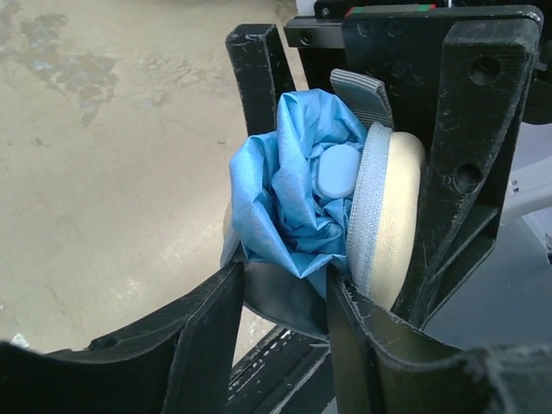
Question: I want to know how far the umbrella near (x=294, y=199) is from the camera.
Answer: About 11.6 cm

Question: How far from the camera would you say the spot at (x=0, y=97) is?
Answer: About 47.5 cm

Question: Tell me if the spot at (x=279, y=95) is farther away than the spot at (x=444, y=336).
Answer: No

